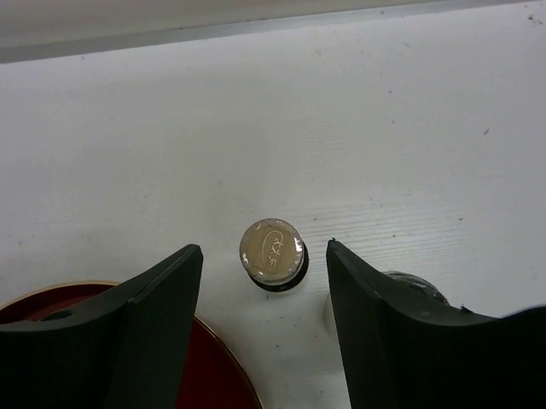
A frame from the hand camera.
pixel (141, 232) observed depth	306 mm
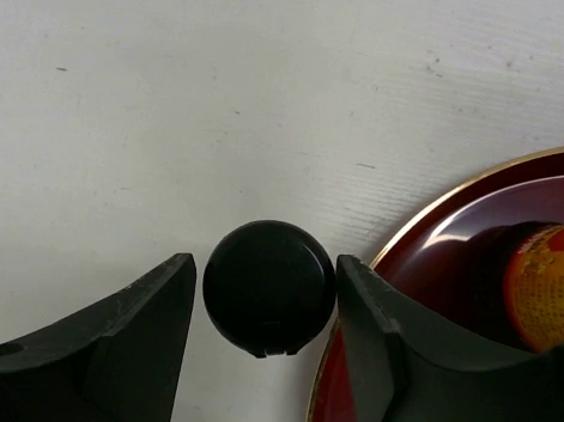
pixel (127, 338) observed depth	84 mm
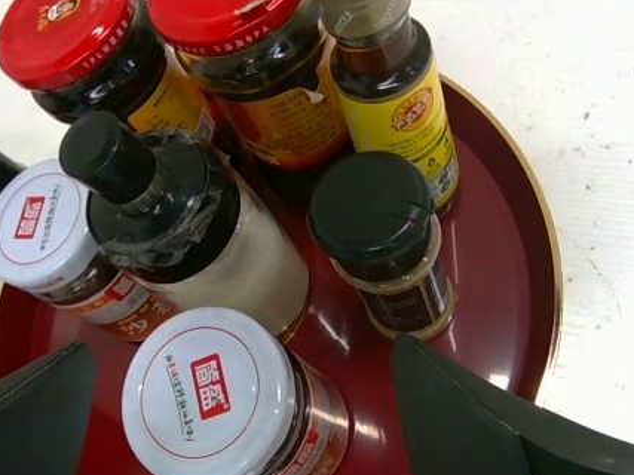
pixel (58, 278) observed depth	235 mm
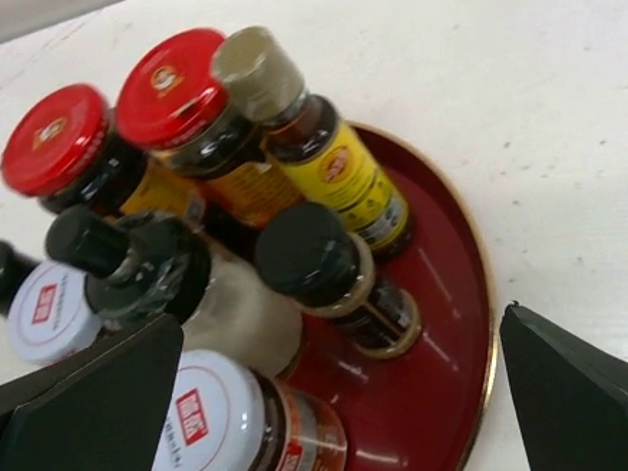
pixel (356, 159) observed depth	265 mm
